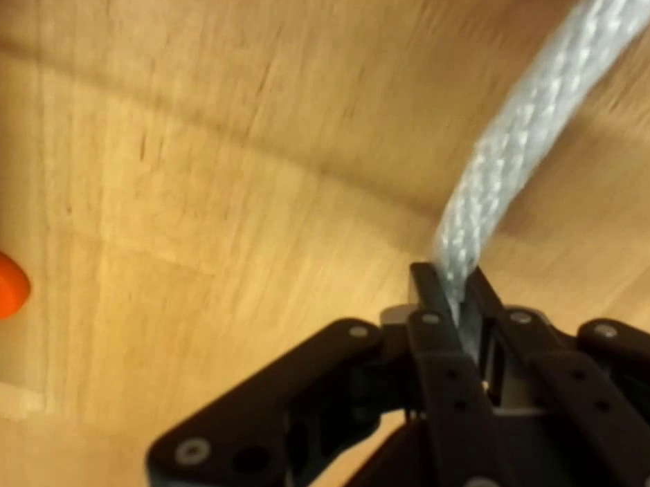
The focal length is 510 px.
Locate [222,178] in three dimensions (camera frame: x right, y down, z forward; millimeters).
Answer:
(-38, -24, 192)

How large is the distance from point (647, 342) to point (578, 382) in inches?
1.31

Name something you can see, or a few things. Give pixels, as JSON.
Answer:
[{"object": "rope", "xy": [520, 131]}]

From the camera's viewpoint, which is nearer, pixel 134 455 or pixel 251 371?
pixel 251 371

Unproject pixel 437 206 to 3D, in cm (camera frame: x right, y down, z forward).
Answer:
(4.1, -1.4, 18.5)

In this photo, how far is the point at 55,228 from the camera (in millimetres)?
218

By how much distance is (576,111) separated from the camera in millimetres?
157

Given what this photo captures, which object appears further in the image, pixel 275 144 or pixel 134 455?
pixel 134 455

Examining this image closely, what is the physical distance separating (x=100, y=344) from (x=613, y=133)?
0.24 metres

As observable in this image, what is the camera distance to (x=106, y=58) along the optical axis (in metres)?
0.17

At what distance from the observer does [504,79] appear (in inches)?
6.08

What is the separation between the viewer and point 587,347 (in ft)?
0.38

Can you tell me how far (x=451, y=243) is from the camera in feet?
0.49

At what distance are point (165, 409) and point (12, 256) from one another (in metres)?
0.11

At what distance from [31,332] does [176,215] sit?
11.7 cm

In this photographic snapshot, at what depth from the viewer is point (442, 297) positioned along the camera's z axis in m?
0.14

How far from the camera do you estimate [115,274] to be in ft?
0.75

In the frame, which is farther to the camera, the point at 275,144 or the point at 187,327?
the point at 187,327
